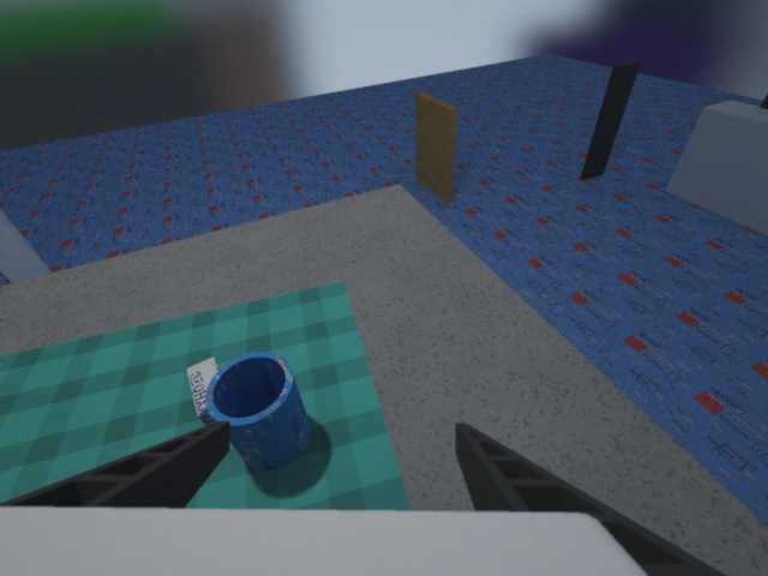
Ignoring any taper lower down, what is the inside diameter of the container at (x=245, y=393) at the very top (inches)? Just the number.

2

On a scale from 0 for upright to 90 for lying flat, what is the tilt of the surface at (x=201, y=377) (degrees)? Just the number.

90

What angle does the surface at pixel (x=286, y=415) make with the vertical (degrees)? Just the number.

1

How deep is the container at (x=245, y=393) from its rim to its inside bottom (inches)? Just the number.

2

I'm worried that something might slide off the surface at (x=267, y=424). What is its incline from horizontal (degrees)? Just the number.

90

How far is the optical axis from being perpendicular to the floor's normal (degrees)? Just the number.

41

